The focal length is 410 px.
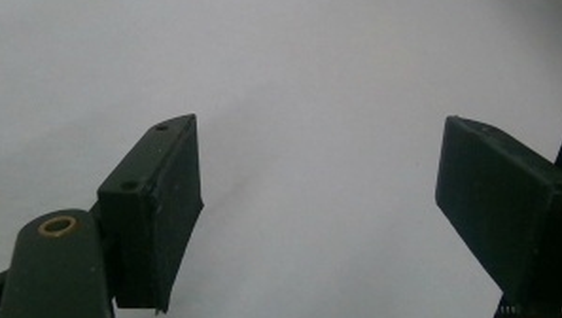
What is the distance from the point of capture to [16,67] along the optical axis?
0.479 feet

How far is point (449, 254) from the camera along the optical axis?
0.639 ft

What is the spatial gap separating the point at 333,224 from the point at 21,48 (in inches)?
5.49

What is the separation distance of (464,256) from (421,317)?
1.63 inches

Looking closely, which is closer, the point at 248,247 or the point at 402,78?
the point at 248,247

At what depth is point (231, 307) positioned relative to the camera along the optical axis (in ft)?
0.477

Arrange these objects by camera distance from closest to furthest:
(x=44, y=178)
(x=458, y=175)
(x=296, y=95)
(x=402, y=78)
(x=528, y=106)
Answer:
(x=458, y=175) → (x=44, y=178) → (x=296, y=95) → (x=402, y=78) → (x=528, y=106)

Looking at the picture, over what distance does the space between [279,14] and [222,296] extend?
14.0cm

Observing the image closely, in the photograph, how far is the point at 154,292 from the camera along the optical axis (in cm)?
7.6

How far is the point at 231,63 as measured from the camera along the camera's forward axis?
0.185m

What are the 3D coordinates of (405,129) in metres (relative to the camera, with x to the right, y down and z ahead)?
(0.065, -0.016, 0.215)

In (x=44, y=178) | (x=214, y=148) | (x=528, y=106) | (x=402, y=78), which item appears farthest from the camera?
(x=528, y=106)

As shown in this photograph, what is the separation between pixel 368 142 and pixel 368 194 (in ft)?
0.088

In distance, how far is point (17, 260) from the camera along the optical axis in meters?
0.062

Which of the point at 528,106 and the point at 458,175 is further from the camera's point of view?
the point at 528,106

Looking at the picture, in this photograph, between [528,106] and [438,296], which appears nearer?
[438,296]

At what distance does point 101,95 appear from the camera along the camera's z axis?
0.155 m

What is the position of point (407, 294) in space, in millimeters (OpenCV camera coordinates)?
(54, 57, 177)

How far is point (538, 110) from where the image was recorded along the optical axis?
0.272 metres

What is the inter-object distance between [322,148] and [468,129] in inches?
3.78

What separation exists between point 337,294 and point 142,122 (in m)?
0.101

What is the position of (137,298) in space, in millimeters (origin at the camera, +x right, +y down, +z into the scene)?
(-27, 26, 77)

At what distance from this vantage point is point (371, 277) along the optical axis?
0.173m
